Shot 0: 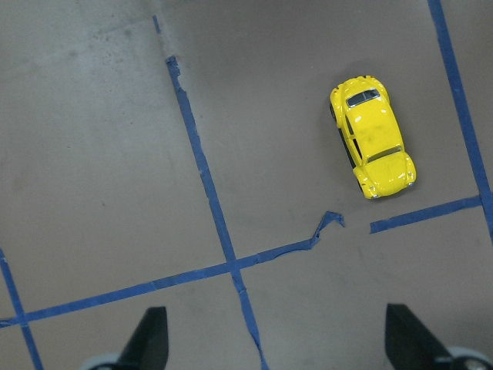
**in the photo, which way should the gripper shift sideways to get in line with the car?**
right

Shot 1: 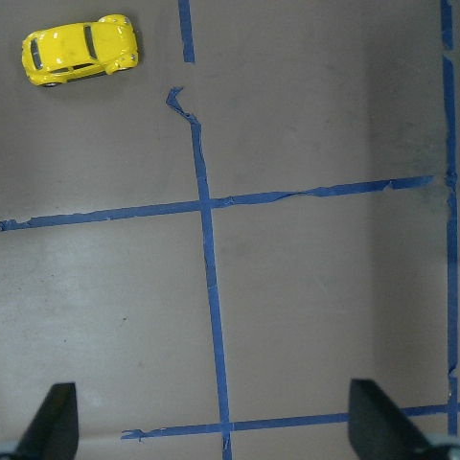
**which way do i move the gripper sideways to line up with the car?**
left

